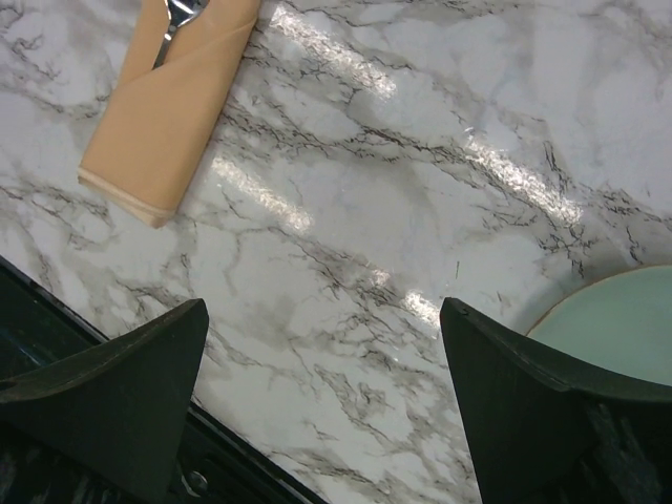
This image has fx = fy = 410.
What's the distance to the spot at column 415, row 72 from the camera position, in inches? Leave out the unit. 11.2
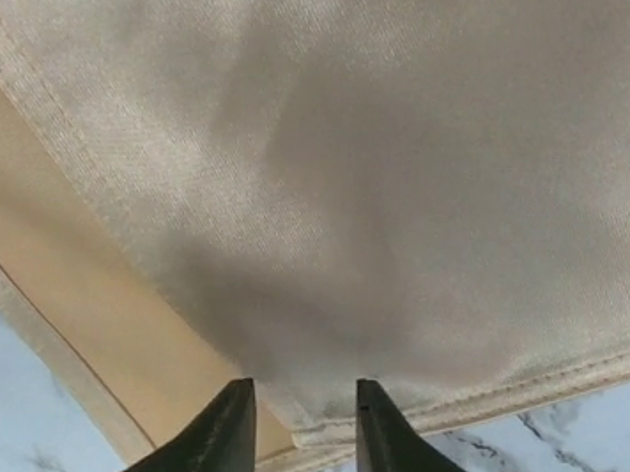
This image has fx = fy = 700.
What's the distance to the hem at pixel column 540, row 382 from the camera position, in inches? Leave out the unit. 6.0
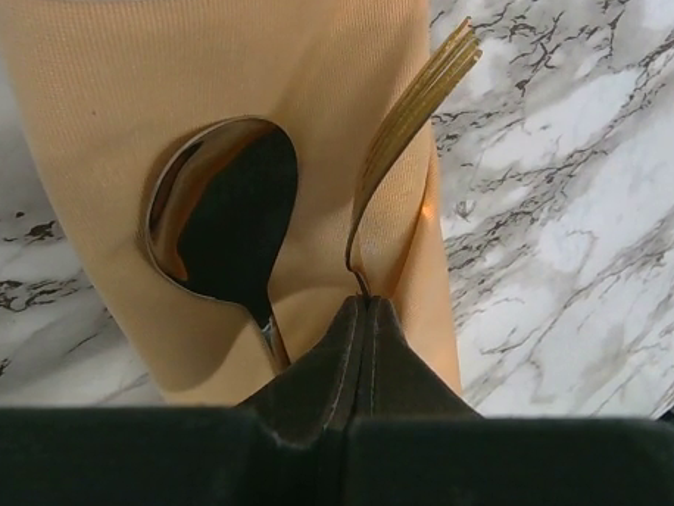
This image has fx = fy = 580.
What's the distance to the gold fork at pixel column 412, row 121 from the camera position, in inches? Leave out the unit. 4.9
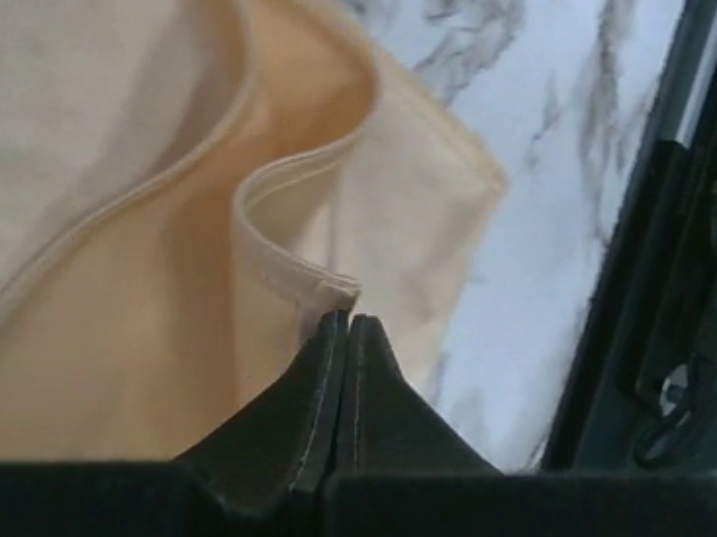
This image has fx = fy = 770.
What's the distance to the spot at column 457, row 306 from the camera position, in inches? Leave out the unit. 9.8
